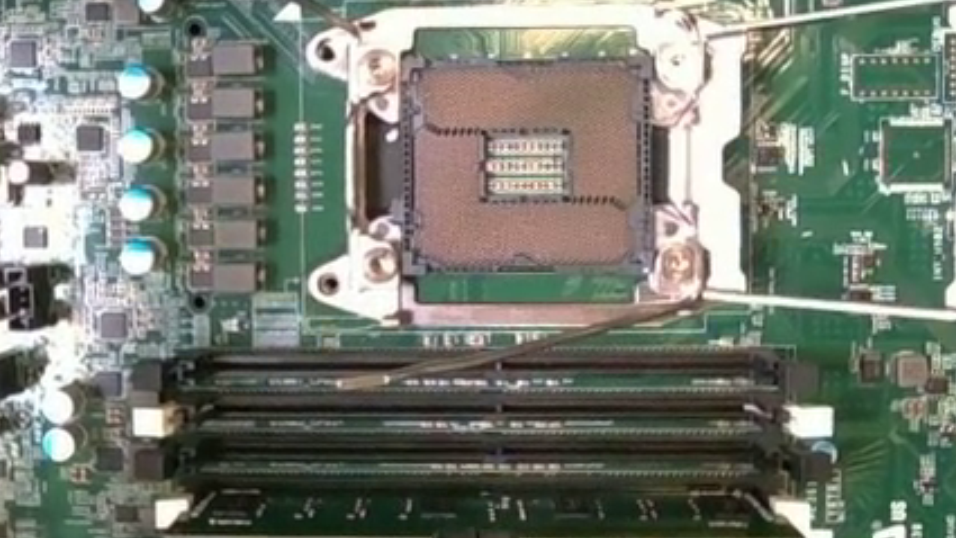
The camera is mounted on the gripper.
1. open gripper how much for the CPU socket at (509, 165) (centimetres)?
8.6 cm
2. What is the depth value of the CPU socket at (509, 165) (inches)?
8.4 in
